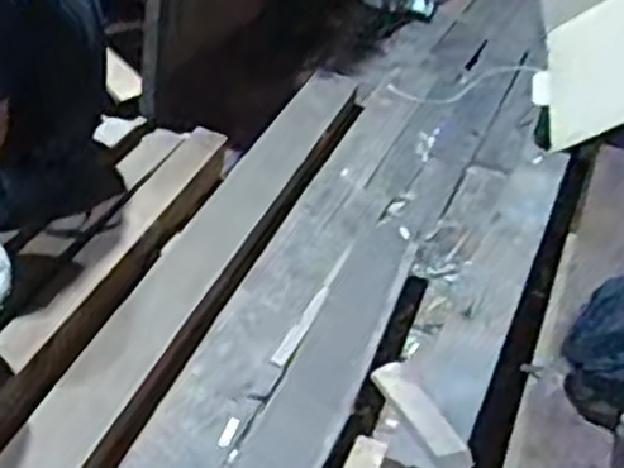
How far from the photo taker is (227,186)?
1.868 m

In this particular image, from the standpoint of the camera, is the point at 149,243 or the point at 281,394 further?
the point at 149,243

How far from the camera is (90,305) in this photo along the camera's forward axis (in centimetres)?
150.4

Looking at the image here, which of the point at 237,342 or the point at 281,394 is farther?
the point at 237,342

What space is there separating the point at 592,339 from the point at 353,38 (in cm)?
176.2

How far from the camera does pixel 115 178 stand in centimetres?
173.2

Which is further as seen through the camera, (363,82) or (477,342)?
(363,82)

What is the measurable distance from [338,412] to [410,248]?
58.1 cm

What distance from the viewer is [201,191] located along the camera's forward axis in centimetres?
193.0

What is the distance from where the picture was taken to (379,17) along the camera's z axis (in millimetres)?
2705

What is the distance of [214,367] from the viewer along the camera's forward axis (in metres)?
1.524

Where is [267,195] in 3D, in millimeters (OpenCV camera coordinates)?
(-96, -81, 1936)

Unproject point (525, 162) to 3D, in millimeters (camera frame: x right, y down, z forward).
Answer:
(437, -147, 1987)

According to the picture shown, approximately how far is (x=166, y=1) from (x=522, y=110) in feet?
2.781

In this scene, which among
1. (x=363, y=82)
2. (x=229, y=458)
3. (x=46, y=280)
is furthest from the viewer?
(x=363, y=82)

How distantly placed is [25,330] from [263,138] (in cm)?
80.6

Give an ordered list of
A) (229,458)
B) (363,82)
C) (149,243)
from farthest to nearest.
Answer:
1. (363,82)
2. (149,243)
3. (229,458)

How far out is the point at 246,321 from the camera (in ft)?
5.258

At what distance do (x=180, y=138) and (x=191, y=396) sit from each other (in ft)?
2.375

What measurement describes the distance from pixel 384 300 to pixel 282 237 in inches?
13.89

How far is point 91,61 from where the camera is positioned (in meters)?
1.547

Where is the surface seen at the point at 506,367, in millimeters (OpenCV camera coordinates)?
(305, 214, 1501)

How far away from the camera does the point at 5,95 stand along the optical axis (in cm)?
138.3
